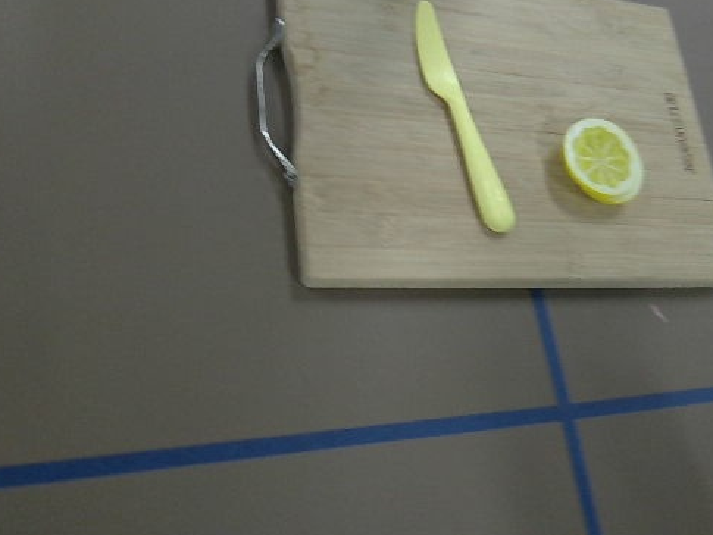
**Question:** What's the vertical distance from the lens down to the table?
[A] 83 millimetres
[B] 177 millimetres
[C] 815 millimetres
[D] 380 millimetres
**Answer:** [D]

